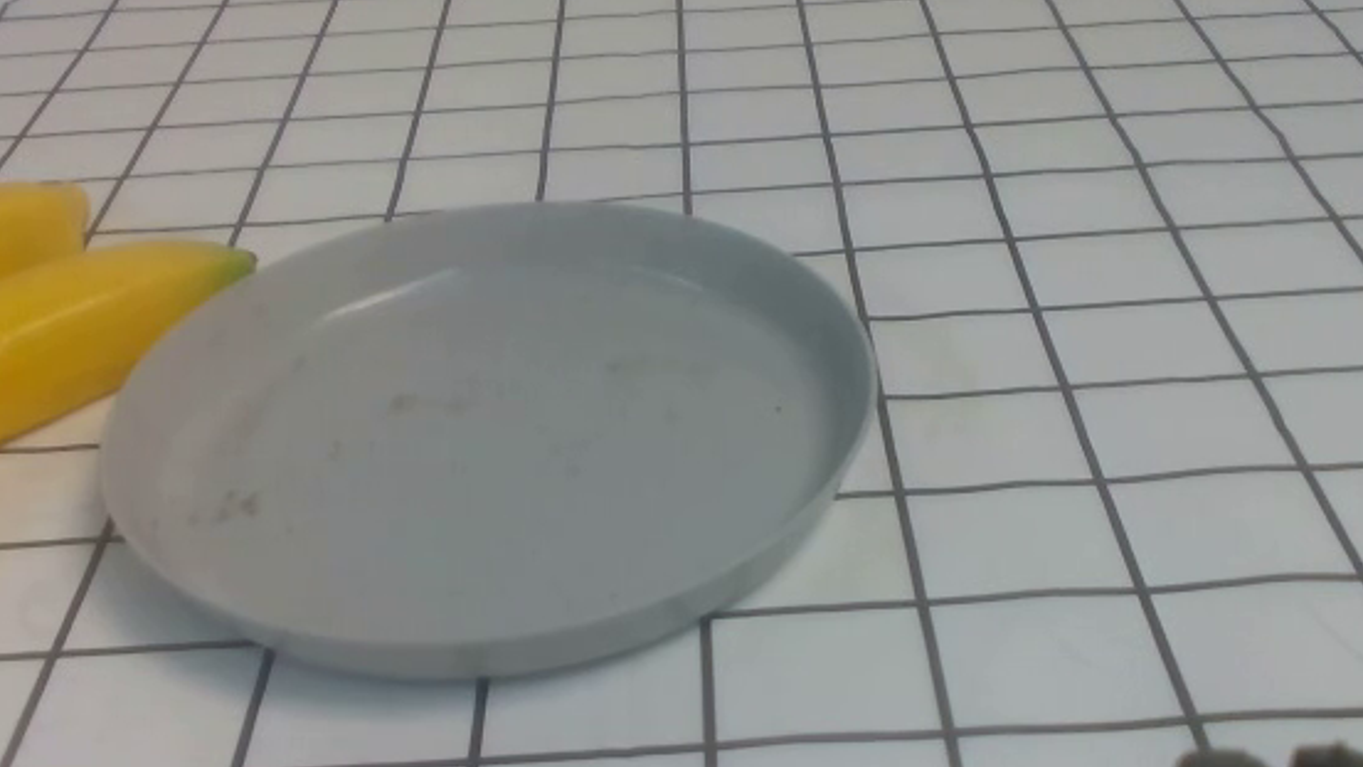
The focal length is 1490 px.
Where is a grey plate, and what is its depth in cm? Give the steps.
Pixel: (489, 422)
Endpoints: (98, 464), (868, 421)
Apparent span = sqrt((868 - 98)^2 + (464 - 421)^2) = 771 px
Real span: about 18.7 cm
Depth = focal length * real span / apparent span = 1490 * 18.7 / 771 = 36.1 cm
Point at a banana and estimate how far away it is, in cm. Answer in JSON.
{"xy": [82, 329], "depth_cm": 39.3}
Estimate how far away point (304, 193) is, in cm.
51.6
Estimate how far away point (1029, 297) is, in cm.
43.5
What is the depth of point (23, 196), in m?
0.44
